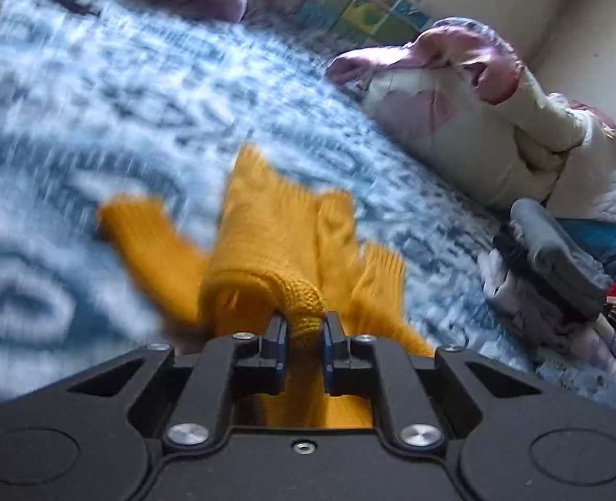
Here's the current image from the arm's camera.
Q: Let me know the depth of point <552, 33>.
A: About 1.573 meters
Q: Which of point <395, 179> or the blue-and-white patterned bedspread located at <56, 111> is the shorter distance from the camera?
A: The blue-and-white patterned bedspread located at <56, 111>
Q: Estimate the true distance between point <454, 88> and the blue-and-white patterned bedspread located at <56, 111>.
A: About 0.869 meters
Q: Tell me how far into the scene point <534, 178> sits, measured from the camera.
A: About 0.924 meters
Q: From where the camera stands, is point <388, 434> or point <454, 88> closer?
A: Point <388, 434>
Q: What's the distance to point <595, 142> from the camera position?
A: About 0.894 meters
